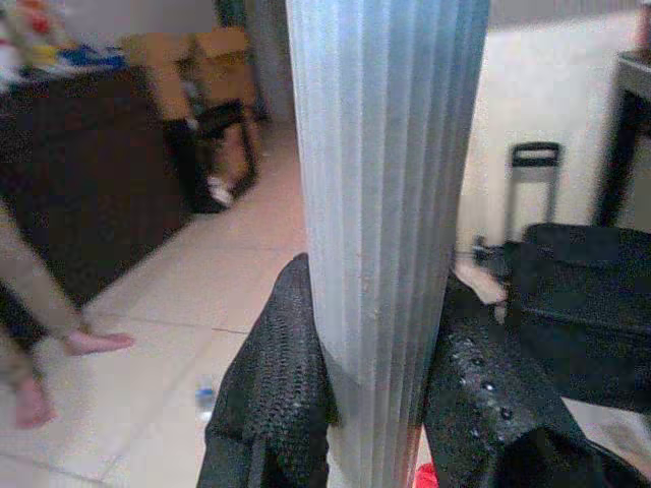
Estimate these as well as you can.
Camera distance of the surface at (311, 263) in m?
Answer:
0.065 m
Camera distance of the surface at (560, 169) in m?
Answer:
1.246 m
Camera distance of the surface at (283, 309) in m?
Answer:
0.075 m
